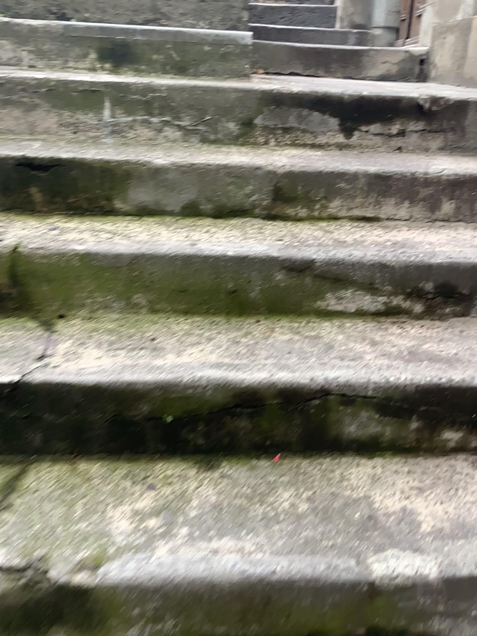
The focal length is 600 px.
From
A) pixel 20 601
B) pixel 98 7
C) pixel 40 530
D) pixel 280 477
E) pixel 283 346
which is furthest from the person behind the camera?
pixel 98 7

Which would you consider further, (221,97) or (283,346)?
(221,97)

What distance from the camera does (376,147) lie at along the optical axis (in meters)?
1.75

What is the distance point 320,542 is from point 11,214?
109 centimetres

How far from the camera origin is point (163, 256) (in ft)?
4.42

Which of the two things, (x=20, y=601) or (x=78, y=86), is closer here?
(x=20, y=601)

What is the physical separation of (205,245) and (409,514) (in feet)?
2.35

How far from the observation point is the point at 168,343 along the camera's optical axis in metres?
1.24

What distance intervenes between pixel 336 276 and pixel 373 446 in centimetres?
41

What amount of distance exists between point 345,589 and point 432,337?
0.61 m

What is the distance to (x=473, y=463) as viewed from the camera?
46.7 inches

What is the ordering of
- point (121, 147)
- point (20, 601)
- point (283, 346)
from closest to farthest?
point (20, 601) < point (283, 346) < point (121, 147)

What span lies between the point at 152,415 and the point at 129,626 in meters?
0.36

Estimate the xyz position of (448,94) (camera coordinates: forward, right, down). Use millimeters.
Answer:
(1848, 664, -707)

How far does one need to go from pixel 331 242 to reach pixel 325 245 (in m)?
0.03

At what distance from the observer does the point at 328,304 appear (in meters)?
1.40

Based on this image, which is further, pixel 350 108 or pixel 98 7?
pixel 98 7

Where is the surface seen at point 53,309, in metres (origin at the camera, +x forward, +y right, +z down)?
(1.34, -0.41, -0.02)

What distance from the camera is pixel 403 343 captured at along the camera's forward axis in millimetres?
1310

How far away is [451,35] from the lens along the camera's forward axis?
2.73 m

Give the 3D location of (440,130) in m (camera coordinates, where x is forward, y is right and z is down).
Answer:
(1.84, 0.63, -0.59)

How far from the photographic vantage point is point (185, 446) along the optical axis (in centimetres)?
118

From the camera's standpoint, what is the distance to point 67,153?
1589 millimetres
